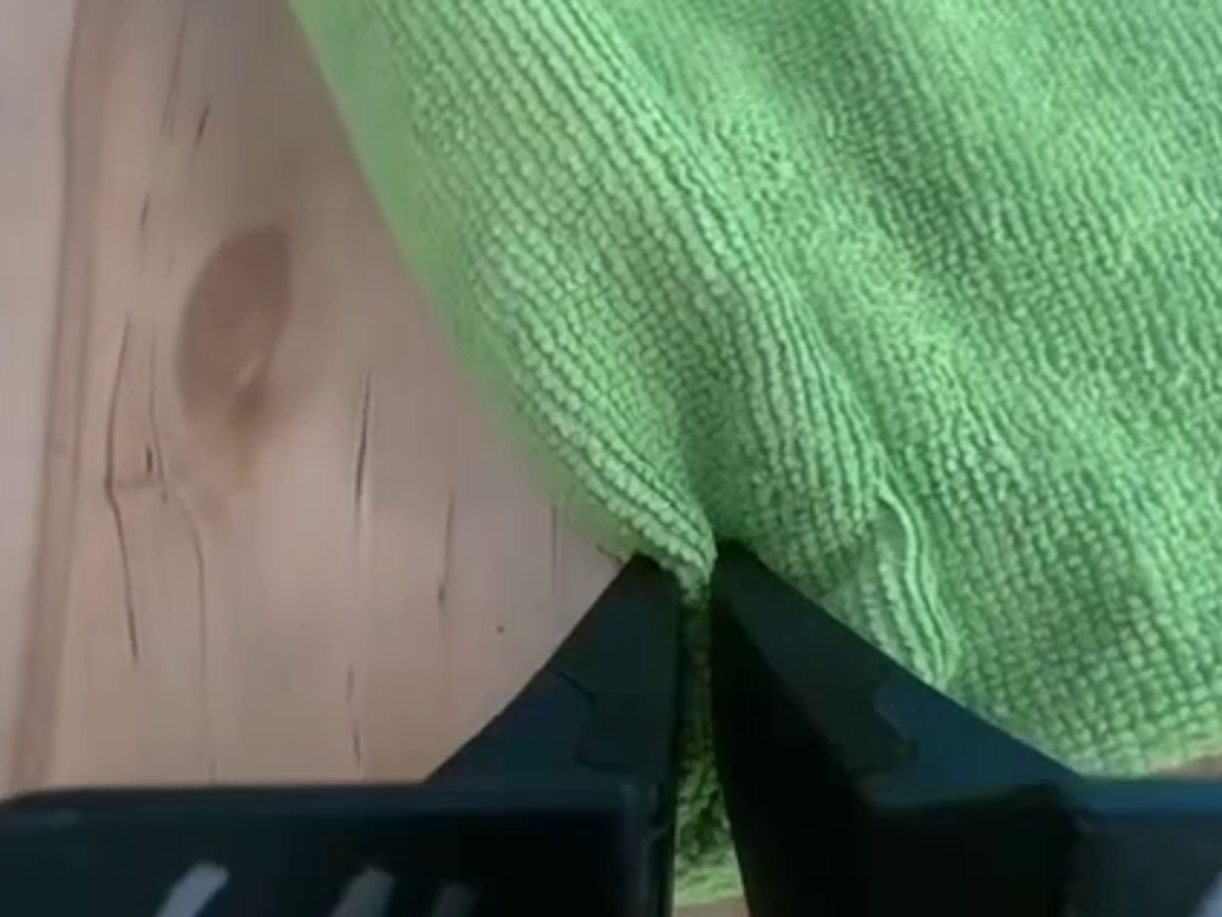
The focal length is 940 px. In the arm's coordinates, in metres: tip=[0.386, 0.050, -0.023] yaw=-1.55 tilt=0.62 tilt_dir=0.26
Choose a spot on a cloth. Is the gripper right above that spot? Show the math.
Cloth: at (958, 223)
Going straight down, the gripper lands at: (689, 588)
Error right in the picture ≈ 0.035 m
Error up in the picture ≈ 0.045 m
Picture right, in the arm's axes = (cos(yaw), sin(yaw)) = (cos(-1.55), sin(-1.55)) = (0.021, -1.000)
Picture up, in the arm's axes = (-sin(yaw), cos(yaw)) = (1.000, 0.021)
Move = error right * picture right + error up * picture up = 0.035 * (0.021, -1.000) + 0.045 * (1.000, 0.021) = (0.046, -0.034) m
Goal = tip + move = (0.386, 0.050) + (0.046, -0.034) = (0.432, 0.016) m
Distance to move = sqrt(0.046^2 + (-0.034)^2) = 0.057 m
Lined up (within 0.02 m)? 0.057 >= 0.02, so no
